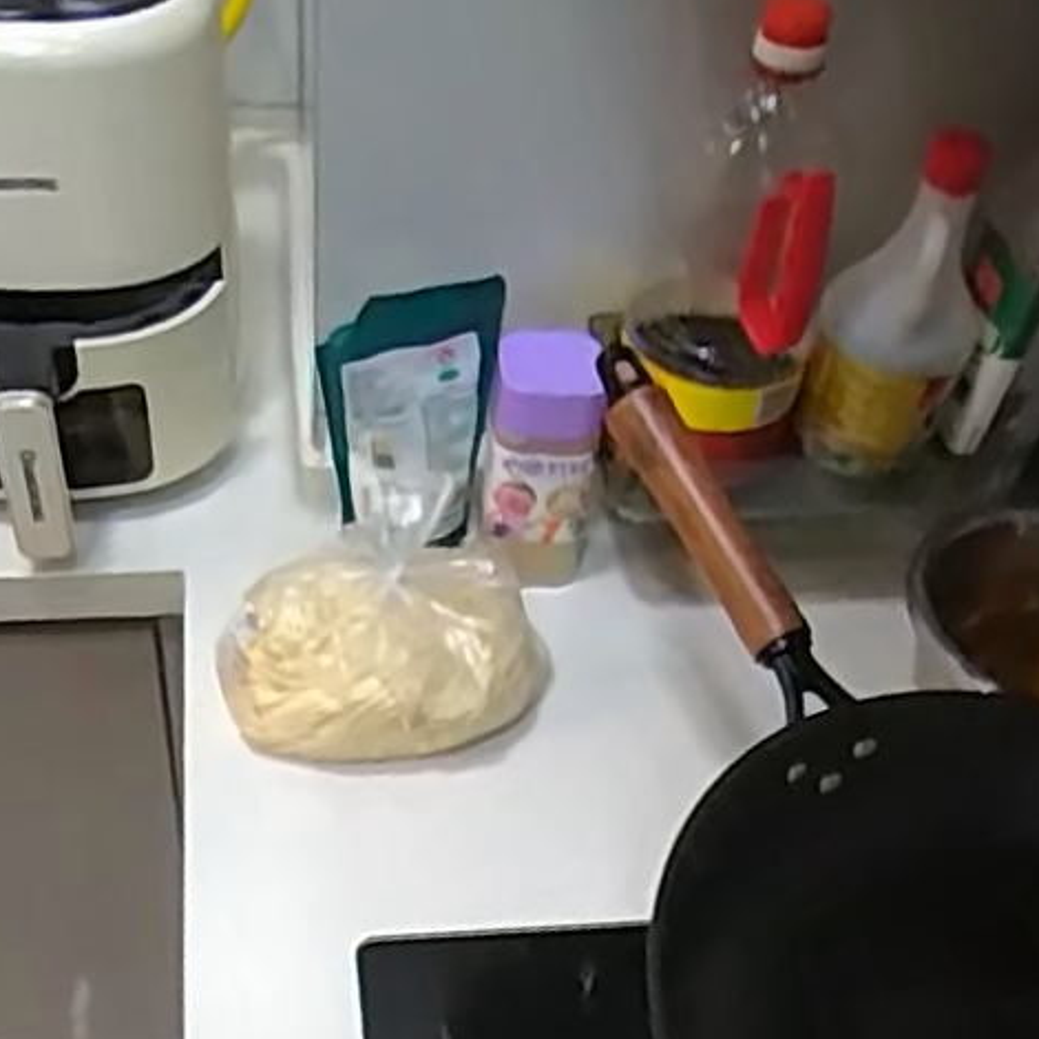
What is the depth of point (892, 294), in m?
0.69
